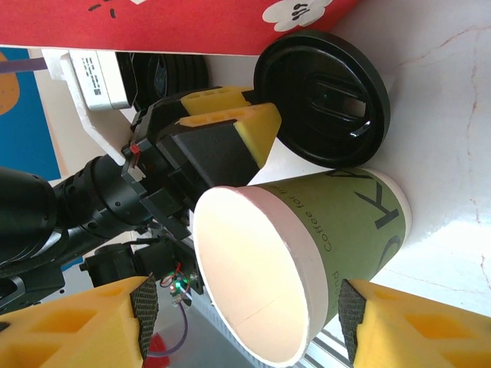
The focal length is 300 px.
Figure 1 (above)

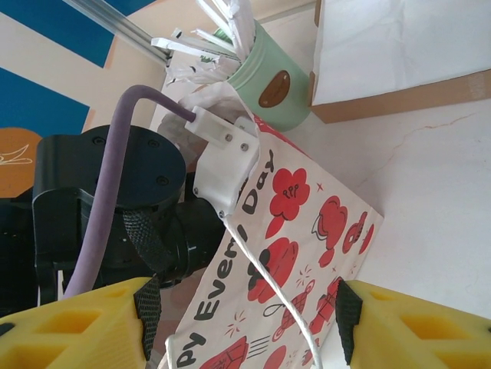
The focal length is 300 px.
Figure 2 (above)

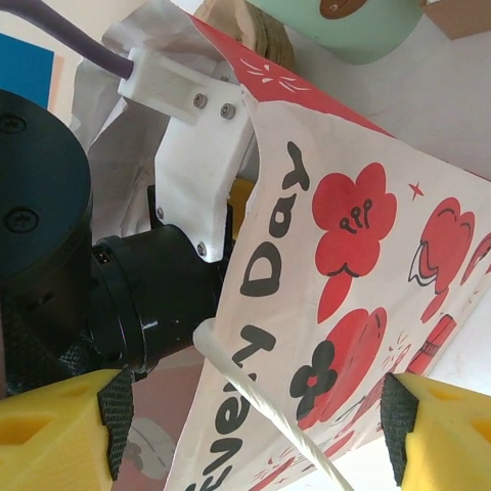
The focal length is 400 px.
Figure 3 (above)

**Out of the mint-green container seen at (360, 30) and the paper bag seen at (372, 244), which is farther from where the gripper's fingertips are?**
The mint-green container

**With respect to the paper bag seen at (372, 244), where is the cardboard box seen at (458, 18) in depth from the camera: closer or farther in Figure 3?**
Farther

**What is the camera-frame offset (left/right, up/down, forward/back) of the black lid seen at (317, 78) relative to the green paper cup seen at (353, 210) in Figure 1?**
9 mm to the left, 75 mm up, 32 mm forward

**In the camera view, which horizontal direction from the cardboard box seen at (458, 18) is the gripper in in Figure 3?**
Left

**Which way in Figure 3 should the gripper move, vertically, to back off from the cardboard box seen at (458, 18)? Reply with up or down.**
Down

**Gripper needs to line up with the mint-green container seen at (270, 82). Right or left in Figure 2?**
Right

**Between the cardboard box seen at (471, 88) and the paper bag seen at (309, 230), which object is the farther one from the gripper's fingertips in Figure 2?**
The cardboard box

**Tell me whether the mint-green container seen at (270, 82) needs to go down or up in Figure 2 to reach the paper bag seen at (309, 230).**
Down

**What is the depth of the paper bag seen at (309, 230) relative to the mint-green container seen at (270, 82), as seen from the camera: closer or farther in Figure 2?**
Closer

